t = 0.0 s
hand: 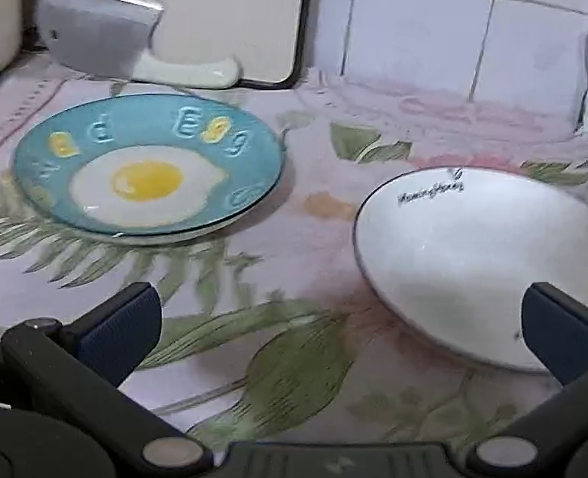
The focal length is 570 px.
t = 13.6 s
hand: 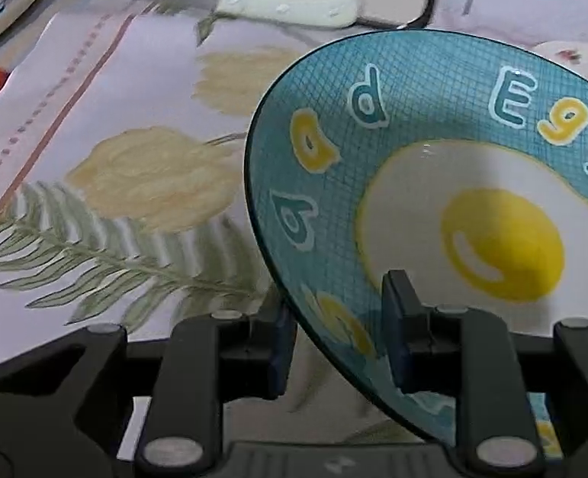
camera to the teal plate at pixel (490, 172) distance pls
Around 8.6 in
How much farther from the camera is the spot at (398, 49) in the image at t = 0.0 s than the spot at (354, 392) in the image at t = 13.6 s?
14.2 in
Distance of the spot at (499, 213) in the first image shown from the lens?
Around 15.9 in
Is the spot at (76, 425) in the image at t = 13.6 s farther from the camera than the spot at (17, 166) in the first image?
No
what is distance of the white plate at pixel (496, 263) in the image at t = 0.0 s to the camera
Around 14.8 in
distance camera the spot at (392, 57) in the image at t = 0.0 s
Around 24.0 in
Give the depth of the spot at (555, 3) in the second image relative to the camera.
Around 18.3 in
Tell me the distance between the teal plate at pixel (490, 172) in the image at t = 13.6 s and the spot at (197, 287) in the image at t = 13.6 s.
Around 5.5 in
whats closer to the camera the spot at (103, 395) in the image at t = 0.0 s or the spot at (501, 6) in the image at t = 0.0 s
The spot at (103, 395) in the image at t = 0.0 s
